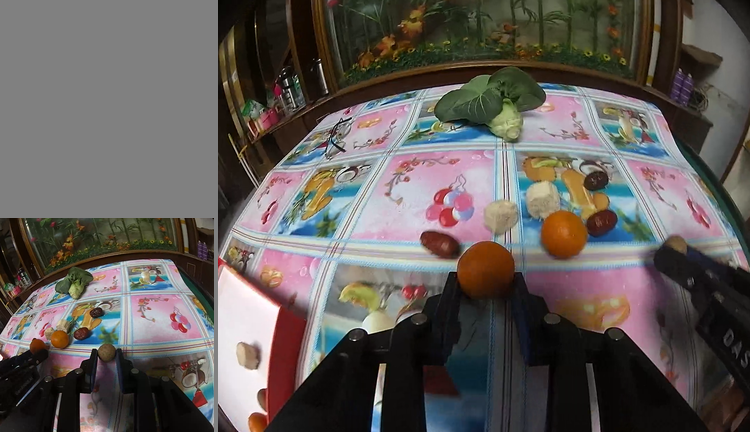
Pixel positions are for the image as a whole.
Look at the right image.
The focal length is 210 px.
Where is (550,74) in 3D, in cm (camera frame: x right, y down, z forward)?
(30.1, -65.6, 80.0)

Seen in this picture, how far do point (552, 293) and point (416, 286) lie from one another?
0.272ft

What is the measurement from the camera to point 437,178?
19.2 cm

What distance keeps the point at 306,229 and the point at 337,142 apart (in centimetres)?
19.0

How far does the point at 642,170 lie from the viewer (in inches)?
7.81

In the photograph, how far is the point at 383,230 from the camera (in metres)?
0.155

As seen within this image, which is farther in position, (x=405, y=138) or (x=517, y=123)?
(x=405, y=138)

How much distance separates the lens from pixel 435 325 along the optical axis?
7.5 cm

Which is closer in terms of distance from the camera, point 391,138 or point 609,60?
point 391,138

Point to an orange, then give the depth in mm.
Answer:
(486, 268), 99 mm

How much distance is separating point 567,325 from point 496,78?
0.828 ft

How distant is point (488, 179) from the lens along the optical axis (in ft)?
0.617

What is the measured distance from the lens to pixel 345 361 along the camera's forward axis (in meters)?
0.048

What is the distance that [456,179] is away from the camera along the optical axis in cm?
19.0

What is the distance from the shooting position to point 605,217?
0.133 meters

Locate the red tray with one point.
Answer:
(288, 339)

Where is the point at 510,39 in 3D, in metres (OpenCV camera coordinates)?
(0.124, -0.845, 0.759)

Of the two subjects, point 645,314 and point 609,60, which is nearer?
point 645,314
